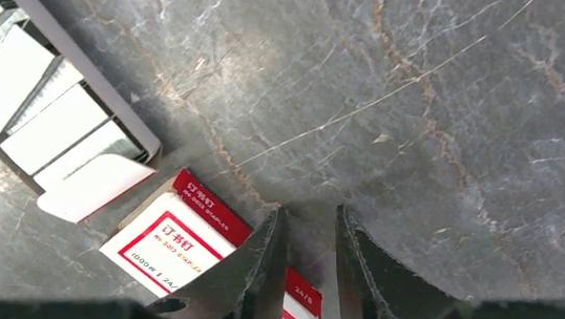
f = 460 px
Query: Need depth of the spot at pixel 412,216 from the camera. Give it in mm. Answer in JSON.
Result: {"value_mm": 147}
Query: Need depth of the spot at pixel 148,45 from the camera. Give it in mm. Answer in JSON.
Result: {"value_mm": 134}
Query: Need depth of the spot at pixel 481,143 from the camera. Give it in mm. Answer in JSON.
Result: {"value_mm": 133}
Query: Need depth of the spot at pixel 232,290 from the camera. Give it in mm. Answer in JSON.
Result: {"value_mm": 82}
